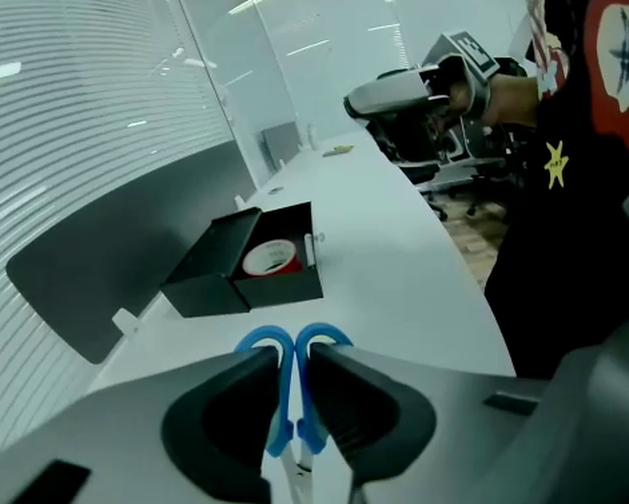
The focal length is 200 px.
[request] Which is at a greater distance from the camera, the point at (279, 70) or the white desk located at (393, 264)?
[reply] point at (279, 70)
[request] Which is further off, the open black box located at (210, 277) or the point at (389, 250)?
[reply] point at (389, 250)
[request] checking depth order, the point at (208, 178) or the point at (242, 207) nearer the camera?
[reply] point at (208, 178)
[request] Which of the point at (263, 83) and the point at (247, 129) is at the front, depth-wise?
[reply] point at (247, 129)
[request] How much distance separates the camera from the point at (326, 201) (cm)?
[reply] 55.5
